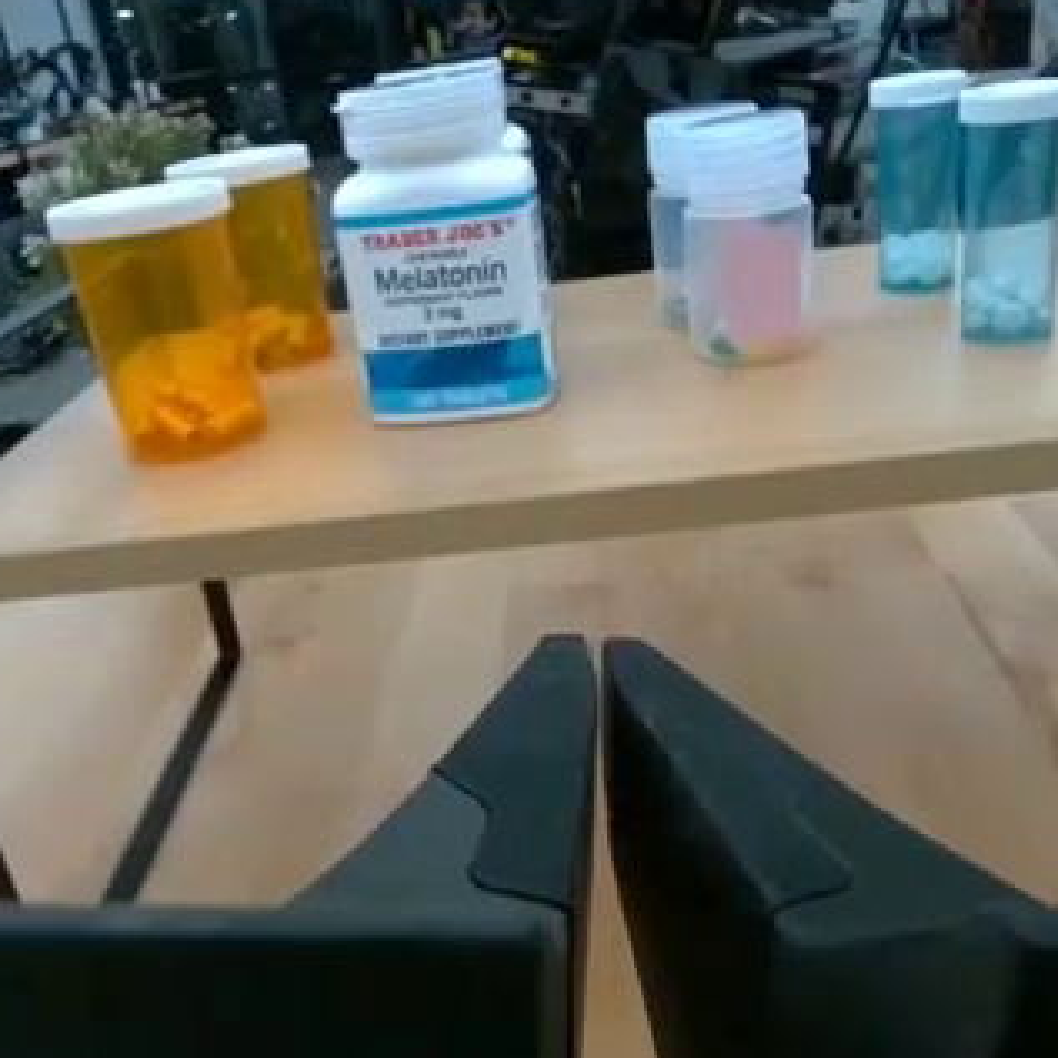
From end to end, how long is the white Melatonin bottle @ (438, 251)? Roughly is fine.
I'd say 84 mm.
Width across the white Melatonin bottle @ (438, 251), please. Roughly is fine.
It's about 48 mm across.
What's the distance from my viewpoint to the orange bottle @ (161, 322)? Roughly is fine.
I'd say 272 mm.
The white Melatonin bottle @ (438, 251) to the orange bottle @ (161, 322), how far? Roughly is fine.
Approximately 73 mm.
